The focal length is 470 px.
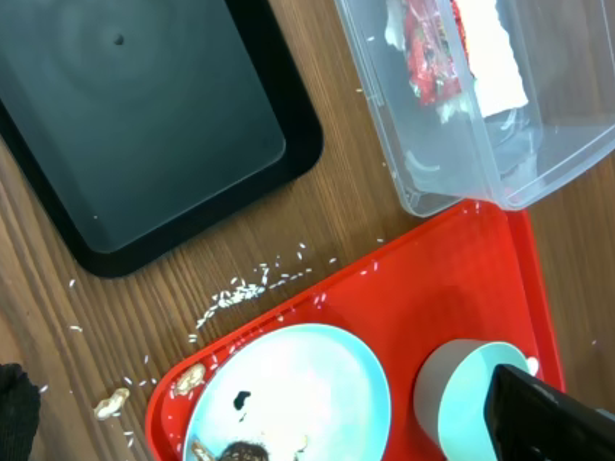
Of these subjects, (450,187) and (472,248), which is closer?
(450,187)

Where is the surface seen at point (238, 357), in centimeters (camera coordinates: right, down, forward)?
(-5.3, 9.7, 35.9)

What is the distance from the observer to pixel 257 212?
364mm

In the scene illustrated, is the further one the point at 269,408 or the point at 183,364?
the point at 269,408

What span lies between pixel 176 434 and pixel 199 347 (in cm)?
6.6

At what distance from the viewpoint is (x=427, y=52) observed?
0.36m

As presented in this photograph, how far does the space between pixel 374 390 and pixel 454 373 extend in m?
0.07

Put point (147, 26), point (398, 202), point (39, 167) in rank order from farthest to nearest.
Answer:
1. point (398, 202)
2. point (147, 26)
3. point (39, 167)

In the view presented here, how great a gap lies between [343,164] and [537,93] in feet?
0.72

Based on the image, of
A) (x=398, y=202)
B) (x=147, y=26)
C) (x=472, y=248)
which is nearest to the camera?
(x=147, y=26)

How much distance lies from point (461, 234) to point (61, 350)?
14.28 inches

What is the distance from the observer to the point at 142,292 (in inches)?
12.85

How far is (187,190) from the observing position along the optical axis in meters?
0.33

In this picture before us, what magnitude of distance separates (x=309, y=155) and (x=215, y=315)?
0.14 m

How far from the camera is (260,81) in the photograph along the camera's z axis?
0.35 meters

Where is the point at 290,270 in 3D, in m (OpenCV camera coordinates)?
(-0.015, 0.032, 0.383)

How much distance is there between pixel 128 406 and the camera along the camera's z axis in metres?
0.33

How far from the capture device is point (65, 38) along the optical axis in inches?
11.20

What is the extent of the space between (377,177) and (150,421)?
0.877 ft

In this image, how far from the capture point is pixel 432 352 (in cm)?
46.5

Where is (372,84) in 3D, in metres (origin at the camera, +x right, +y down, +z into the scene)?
(0.053, -0.122, 0.400)

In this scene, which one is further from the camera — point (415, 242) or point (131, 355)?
point (415, 242)

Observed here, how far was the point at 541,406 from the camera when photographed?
81 mm
